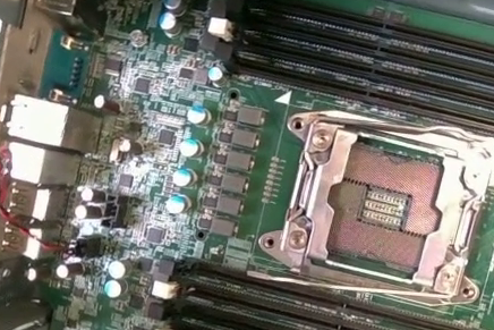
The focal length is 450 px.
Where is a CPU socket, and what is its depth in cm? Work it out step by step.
Pixel: (386, 201)
Edges: (294, 193), (476, 221)
Span in the image = √((476 - 294)² + (221 - 193)²) = 184 px
True span ≈ 8.2 cm
Depth = focal length · true span / span in the image = 450 · 8.2 / 184 = 20.1 cm
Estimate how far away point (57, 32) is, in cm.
19.8
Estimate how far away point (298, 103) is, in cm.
20.3
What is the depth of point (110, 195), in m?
0.199
